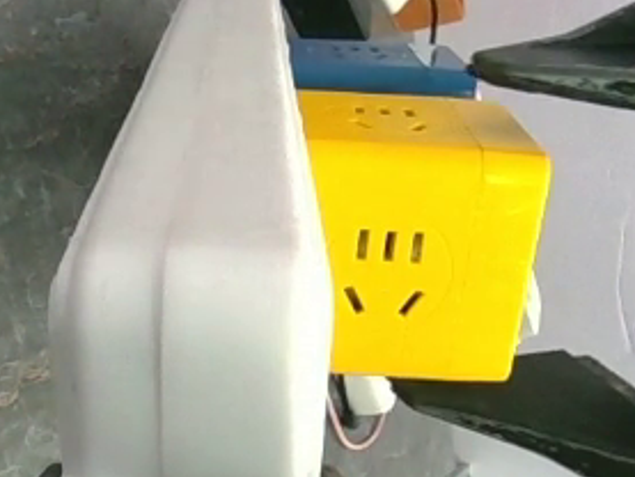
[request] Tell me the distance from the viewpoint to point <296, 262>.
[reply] 10.7 cm.
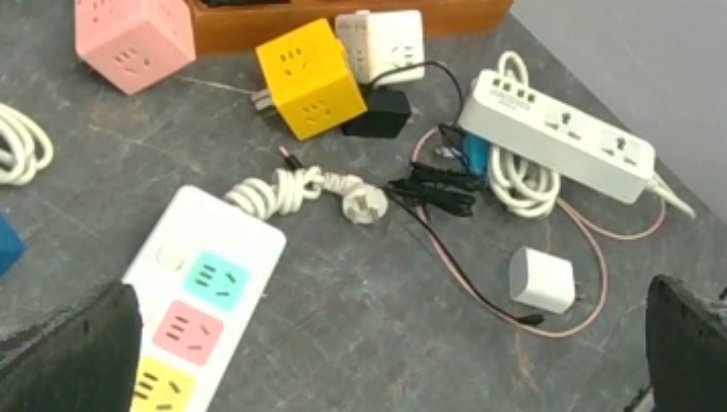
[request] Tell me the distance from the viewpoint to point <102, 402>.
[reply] 13.2 cm.
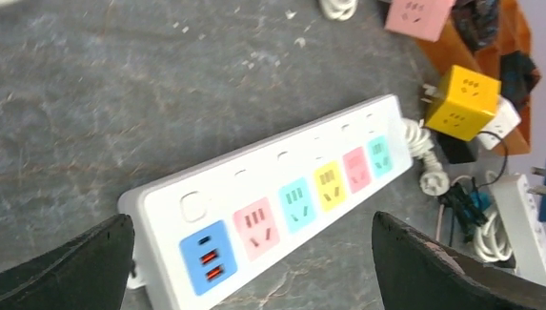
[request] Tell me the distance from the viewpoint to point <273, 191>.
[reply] 27.8 cm.
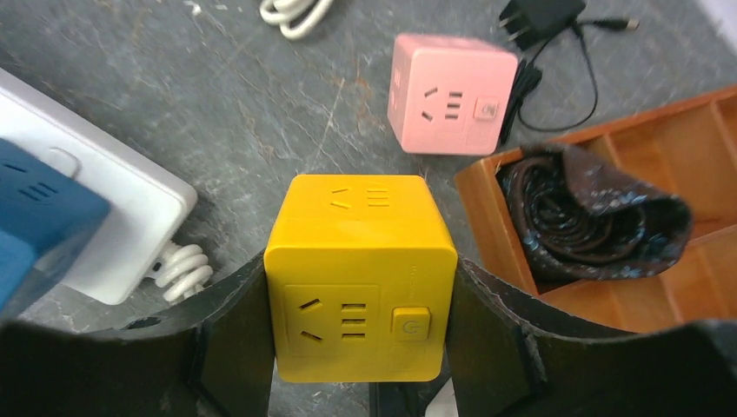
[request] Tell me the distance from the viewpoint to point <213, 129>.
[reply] 25.7 cm.
